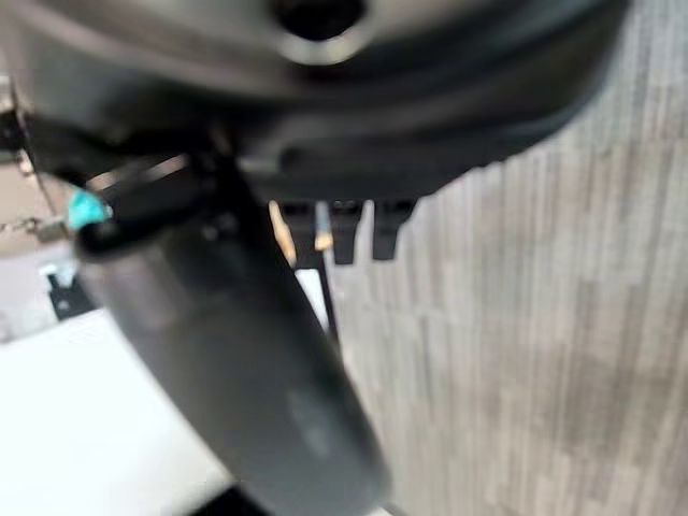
Operator: distance from camera to point [600, 103]?
[A] 12.6 cm [B] 50.6 cm [C] 25.2 cm [D] 6.2 cm
Robot: B
Operator: distance from camera to point [245, 472]?
[A] 8.4 cm [B] 12.6 cm
Robot: A
Operator: distance from camera to point [622, 65]?
[A] 10.9 cm [B] 22.7 cm [C] 5.2 cm [D] 47.3 cm
Robot: D
Operator: distance from camera to point [588, 472]?
[A] 516.0 cm [B] 72.2 cm [C] 139.1 cm [D] 267.9 cm
Robot: B
Operator: distance from camera to point [420, 483]?
[A] 68.5 cm [B] 122.0 cm
Robot: B
Operator: distance from camera to point [548, 305]?
[A] 37.3 cm [B] 20.7 cm [C] 67.2 cm [D] 11.5 cm
Robot: C
Operator: What's the length of the vector from point [588, 472] to point [245, 472]?
[A] 95.1 cm [B] 43.7 cm
Robot: A
Operator: Taking depth into account, what's the distance between point [548, 305] and point [75, 115]?
[A] 137.1 cm [B] 78.4 cm [C] 239.8 cm
Robot: B
